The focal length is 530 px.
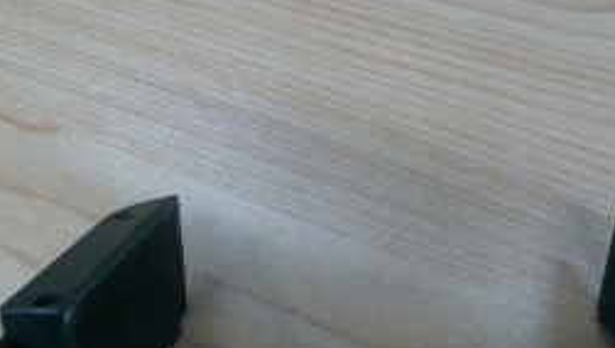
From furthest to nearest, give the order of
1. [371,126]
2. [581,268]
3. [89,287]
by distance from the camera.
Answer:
1. [371,126]
2. [581,268]
3. [89,287]

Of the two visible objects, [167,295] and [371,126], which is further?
[371,126]

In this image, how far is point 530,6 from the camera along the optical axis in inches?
5.41

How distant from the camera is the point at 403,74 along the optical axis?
0.420 ft

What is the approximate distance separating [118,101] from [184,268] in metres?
0.049

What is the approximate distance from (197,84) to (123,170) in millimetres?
27

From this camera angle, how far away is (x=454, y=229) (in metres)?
0.107

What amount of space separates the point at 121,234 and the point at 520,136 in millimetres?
86

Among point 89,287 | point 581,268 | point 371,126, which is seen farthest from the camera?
point 371,126

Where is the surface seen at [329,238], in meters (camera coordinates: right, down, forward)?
(0.005, 0.013, 0.107)

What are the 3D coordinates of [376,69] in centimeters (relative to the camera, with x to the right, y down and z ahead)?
(1.7, -2.5, 12.9)

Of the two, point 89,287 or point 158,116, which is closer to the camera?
point 89,287

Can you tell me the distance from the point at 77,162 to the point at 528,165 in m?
0.099

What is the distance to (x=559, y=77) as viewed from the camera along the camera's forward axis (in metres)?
0.125

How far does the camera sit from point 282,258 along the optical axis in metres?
0.106

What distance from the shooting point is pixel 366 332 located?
3.82 inches

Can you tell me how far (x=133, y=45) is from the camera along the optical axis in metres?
0.138

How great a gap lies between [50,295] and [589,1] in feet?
0.461

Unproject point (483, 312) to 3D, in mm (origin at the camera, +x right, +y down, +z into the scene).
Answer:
(33, 26, 97)

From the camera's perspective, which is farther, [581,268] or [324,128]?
[324,128]

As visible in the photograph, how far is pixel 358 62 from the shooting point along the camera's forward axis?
0.429 ft

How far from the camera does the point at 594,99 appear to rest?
0.121 meters

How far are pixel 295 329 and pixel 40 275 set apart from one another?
4.7cm
